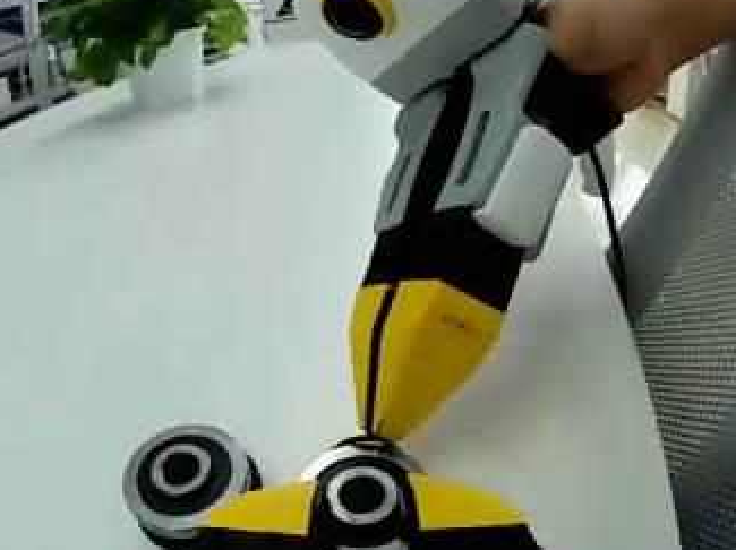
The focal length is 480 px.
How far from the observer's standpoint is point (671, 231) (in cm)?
22.0

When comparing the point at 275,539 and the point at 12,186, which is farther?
the point at 12,186

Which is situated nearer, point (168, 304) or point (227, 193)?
point (168, 304)

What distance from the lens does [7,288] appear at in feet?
0.856

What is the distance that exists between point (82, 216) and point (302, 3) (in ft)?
0.988

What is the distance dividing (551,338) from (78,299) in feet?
0.848

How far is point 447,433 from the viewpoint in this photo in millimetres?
164

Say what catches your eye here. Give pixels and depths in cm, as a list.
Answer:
- wheel [363, 499]: 12.6 cm

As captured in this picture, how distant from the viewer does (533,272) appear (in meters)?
0.249

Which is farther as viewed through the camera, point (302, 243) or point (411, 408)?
point (302, 243)

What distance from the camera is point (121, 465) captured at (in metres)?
0.153

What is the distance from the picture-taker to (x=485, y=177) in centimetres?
12.6

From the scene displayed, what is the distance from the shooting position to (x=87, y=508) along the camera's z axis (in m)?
0.135

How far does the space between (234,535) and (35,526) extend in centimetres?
11.3

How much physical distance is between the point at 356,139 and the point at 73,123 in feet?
2.049

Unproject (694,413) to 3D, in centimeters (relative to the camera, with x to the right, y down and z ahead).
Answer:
(13.5, 5.9, 16.0)

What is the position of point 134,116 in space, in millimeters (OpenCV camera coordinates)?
(-392, -262, 702)

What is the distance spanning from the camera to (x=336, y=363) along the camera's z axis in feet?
0.653
